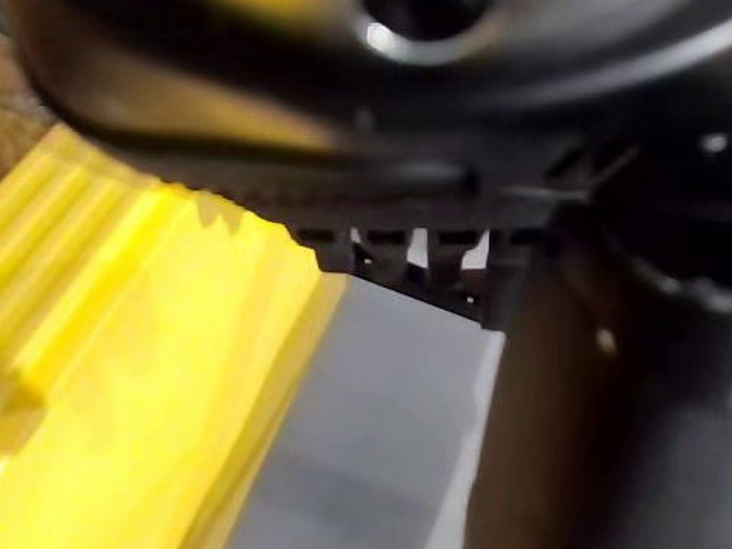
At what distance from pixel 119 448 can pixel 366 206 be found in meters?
0.21

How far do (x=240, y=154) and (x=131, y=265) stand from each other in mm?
142

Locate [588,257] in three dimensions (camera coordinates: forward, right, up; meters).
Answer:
(0.046, 0.023, 0.002)

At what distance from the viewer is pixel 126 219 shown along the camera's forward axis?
0.563 ft

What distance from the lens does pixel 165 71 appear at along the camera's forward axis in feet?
0.16

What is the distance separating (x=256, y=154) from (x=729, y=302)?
0.05 meters

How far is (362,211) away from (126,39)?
0.03 m

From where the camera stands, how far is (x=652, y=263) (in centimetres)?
4.1

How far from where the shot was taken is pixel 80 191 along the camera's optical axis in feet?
0.56

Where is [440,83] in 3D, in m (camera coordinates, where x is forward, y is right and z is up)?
(0.046, 0.007, 0.018)

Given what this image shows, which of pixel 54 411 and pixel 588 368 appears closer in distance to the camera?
pixel 588 368

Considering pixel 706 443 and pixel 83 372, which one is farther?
pixel 83 372

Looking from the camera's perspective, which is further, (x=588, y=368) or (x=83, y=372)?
(x=83, y=372)

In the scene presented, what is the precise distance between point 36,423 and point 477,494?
154mm

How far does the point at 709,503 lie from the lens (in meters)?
0.04

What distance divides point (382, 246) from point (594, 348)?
65 mm

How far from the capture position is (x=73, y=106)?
0.06 metres

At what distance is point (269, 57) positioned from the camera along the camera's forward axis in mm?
48

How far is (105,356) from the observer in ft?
0.58

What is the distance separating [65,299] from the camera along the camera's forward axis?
0.16 meters

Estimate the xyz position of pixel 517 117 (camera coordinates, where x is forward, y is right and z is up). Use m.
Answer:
(0.046, 0.015, 0.015)
